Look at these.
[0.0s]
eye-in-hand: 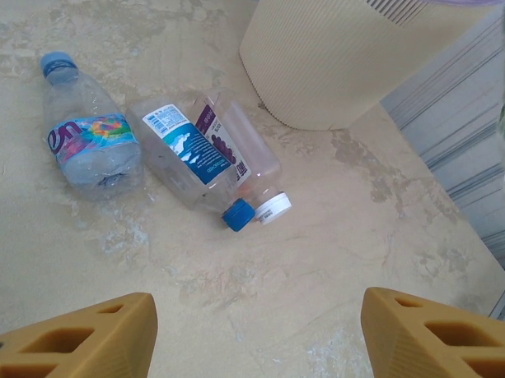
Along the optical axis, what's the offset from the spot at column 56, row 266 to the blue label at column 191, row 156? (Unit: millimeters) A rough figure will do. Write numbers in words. forty-seven millimetres
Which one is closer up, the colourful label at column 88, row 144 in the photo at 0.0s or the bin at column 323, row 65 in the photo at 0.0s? the colourful label
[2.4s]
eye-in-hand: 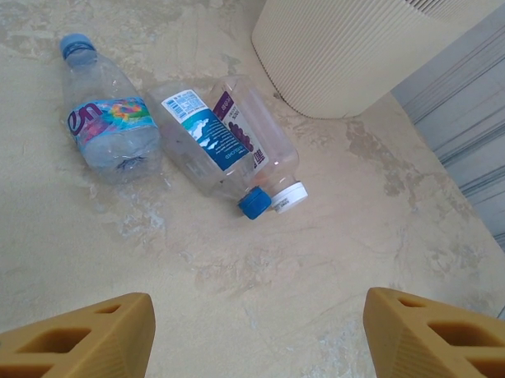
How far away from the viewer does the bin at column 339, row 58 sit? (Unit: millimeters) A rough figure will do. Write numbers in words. three hundred ninety-five millimetres
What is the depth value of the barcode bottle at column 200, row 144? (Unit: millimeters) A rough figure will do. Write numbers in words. three hundred three millimetres
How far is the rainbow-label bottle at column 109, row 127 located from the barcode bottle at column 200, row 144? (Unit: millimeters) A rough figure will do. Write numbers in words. seventy-nine millimetres
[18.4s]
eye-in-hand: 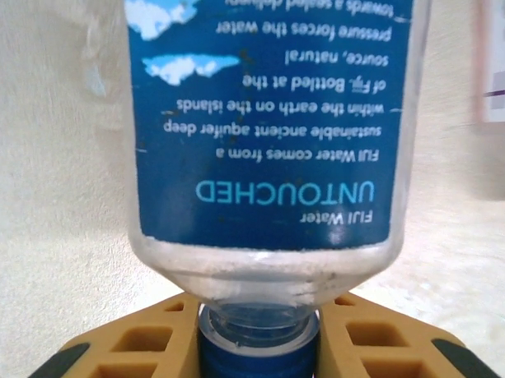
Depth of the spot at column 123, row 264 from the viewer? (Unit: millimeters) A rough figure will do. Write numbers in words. one hundred thirty-two millimetres
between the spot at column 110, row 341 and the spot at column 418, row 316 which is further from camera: the spot at column 418, row 316
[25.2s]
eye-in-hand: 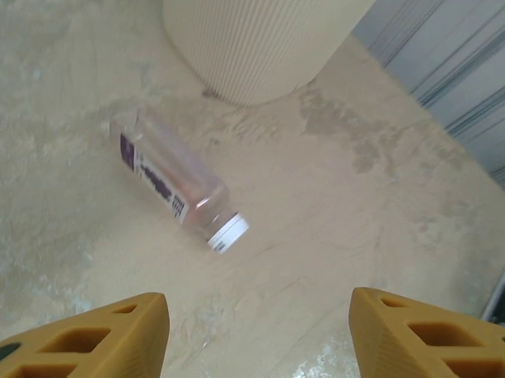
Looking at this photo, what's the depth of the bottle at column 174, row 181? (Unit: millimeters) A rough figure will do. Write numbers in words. two hundred eighty-three millimetres
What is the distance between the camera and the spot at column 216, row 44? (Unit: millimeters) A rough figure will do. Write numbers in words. three hundred forty-three millimetres
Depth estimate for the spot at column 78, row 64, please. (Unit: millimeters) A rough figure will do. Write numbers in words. three hundred seventy-one millimetres
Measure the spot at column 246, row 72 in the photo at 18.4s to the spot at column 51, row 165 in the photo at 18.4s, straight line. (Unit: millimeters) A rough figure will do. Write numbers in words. one hundred nine millimetres
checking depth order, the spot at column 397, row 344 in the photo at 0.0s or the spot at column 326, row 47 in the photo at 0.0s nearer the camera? the spot at column 397, row 344 in the photo at 0.0s
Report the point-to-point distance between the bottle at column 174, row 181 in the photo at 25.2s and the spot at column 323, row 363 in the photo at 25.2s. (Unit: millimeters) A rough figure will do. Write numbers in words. two hundred twenty-eight millimetres
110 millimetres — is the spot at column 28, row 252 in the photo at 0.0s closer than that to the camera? nope
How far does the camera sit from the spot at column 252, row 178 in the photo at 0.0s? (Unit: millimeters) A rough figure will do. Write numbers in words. three hundred thirty-four millimetres
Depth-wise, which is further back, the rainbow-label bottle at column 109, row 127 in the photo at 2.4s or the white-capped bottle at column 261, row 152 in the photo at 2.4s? the white-capped bottle
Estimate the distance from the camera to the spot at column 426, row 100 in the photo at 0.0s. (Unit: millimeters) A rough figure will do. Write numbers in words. six hundred seventy-five millimetres
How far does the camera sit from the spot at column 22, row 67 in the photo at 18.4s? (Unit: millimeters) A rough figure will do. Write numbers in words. one hundred sixteen millimetres
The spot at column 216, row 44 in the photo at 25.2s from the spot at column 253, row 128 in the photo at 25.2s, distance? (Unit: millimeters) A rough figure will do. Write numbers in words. one hundred twelve millimetres
